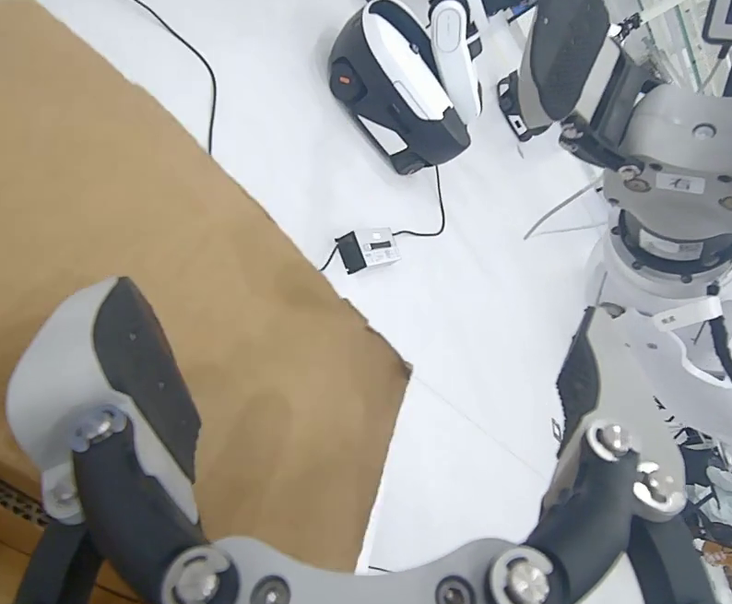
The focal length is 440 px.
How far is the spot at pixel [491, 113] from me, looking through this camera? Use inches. ~147.1in
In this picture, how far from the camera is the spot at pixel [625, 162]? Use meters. ~0.188m
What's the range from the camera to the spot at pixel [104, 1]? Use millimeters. ~1058mm
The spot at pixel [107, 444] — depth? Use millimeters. ~75mm
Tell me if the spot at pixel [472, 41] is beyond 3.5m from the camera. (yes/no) No
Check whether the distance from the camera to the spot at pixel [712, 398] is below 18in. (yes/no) Yes
